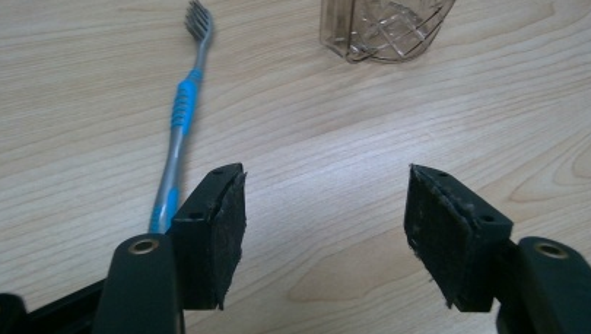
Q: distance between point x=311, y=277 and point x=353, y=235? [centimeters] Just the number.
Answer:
2.9
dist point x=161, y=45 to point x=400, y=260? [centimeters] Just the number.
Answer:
19.8
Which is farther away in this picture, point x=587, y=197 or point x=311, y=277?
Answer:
point x=587, y=197
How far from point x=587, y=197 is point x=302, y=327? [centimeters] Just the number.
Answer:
17.0
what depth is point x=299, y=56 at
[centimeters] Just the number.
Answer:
21.4
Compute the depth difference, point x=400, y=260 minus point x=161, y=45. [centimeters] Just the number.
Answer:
-6.2
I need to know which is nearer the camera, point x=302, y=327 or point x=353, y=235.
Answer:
point x=302, y=327
